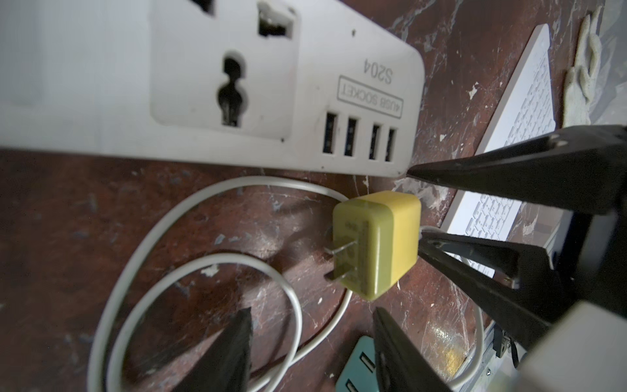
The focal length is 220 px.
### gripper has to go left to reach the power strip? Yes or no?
yes

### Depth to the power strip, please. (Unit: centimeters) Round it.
roughly 6 centimeters

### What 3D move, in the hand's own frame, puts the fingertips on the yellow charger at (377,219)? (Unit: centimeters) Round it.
right 3 centimeters, then up 4 centimeters, then forward 2 centimeters

